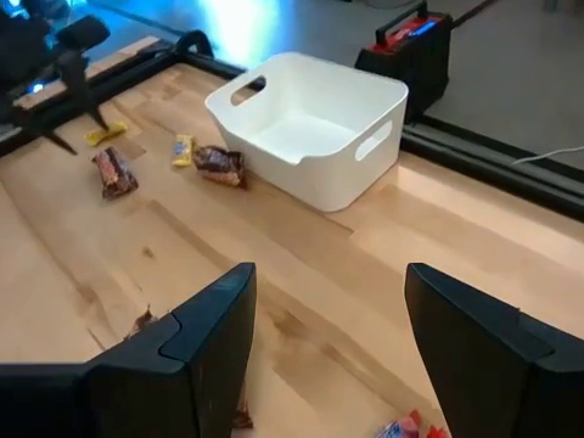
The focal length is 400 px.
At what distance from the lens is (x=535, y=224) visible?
1.136 ft

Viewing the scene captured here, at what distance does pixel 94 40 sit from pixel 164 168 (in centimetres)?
15.7

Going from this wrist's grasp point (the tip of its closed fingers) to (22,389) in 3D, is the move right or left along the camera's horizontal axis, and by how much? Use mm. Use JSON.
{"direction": "left", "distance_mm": 37}

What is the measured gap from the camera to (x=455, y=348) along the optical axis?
8.1 centimetres

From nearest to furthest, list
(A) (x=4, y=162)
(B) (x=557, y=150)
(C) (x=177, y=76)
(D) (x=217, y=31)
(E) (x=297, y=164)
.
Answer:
(E) (x=297, y=164)
(A) (x=4, y=162)
(C) (x=177, y=76)
(B) (x=557, y=150)
(D) (x=217, y=31)

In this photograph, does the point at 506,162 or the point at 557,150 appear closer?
the point at 506,162

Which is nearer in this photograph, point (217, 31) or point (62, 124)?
point (62, 124)

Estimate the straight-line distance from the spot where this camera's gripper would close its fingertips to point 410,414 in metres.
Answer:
0.198

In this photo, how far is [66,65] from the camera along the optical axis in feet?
1.346

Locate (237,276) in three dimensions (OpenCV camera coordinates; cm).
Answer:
(-1.3, 1.4, 9.5)

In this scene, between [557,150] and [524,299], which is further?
[557,150]

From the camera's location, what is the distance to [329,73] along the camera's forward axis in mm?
452

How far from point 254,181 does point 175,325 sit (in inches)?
15.31

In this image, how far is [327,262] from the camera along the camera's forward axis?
14.13 inches

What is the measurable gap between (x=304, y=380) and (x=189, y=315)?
0.788 ft

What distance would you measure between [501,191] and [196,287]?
0.308 m

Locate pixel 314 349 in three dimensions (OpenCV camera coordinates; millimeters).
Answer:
(18, 101, 305)

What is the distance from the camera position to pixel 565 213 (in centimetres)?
34.5

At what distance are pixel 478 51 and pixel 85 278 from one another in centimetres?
245.1

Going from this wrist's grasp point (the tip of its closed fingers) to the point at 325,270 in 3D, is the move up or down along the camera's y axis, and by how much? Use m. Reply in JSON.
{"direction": "down", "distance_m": 0.027}

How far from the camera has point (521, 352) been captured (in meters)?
0.061

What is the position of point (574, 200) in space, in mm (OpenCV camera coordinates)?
(250, -17, 338)

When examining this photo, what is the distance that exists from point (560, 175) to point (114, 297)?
1.645 meters

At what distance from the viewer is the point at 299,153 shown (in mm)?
469

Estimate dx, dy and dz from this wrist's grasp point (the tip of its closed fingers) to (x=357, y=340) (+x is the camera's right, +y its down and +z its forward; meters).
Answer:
(0.037, 0.075, 0.195)

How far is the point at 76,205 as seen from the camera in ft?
1.588

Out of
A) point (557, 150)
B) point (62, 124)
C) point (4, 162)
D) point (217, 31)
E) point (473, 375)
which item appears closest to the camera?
point (473, 375)
